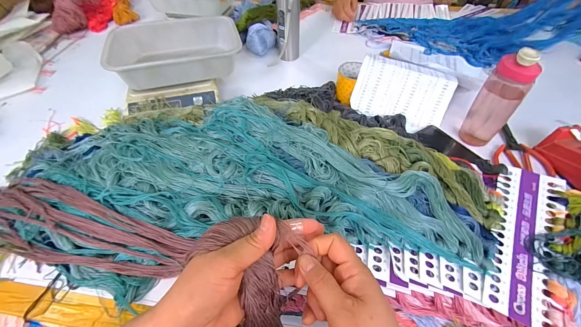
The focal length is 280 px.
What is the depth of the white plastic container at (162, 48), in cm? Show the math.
Opposite edges: (100, 62), (241, 41)
Real size ≈ 32.8 cm
Apparent size = √((241 - 100)² + (62 - 41)²) = 143 px
Distance from the camera = focal length · real size / apparent size = 280 · 32.8 / 143 = 64.2 cm
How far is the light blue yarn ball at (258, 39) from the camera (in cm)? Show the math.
Opposite edges: (260, 22), (260, 56)
Real size ≈ 10.3 cm
Apparent size = 56 - 22 = 34 px
Distance from the camera = focal length · real size / apparent size = 280 · 10.3 / 34 = 84.8 cm
